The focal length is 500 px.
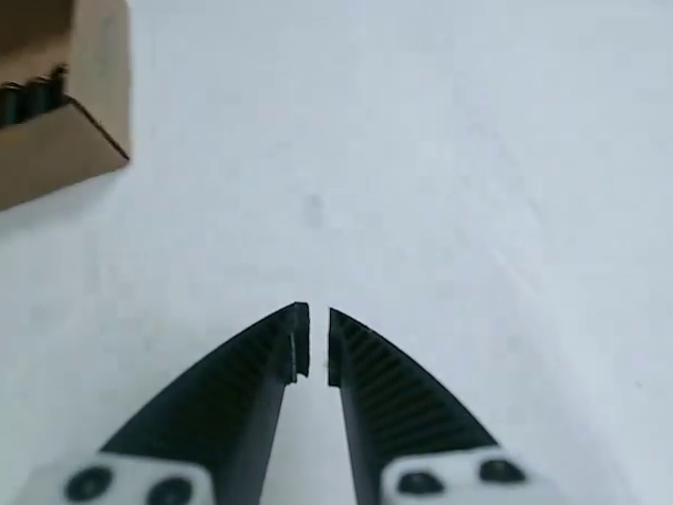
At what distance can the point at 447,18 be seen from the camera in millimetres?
283

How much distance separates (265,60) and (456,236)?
168 millimetres

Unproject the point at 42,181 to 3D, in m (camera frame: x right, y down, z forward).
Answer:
(-0.162, -0.040, 0.278)

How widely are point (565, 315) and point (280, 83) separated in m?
0.20

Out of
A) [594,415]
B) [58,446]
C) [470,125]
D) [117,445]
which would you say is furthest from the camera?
[470,125]

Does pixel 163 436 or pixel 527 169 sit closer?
pixel 163 436

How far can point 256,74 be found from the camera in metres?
0.30

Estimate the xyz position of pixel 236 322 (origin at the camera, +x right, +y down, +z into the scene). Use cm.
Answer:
(-4.5, 3.1, 22.2)

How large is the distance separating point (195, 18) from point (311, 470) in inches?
11.63

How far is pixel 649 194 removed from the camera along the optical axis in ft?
0.67

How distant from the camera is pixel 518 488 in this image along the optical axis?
74mm

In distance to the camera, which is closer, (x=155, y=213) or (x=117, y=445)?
(x=117, y=445)

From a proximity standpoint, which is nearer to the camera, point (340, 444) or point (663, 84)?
point (340, 444)

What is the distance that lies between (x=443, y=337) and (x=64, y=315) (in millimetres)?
181

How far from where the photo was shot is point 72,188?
286 mm

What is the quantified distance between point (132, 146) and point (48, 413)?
0.15 meters

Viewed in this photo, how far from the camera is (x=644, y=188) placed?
20.6cm

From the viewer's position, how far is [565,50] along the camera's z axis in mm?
251

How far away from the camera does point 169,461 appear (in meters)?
0.08

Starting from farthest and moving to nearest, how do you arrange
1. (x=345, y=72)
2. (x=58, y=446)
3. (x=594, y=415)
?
(x=345, y=72) > (x=58, y=446) > (x=594, y=415)

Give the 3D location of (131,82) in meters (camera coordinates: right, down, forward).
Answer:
(-0.130, -0.108, 0.318)

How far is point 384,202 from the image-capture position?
234 millimetres

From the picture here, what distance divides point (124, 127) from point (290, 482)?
21.4 centimetres
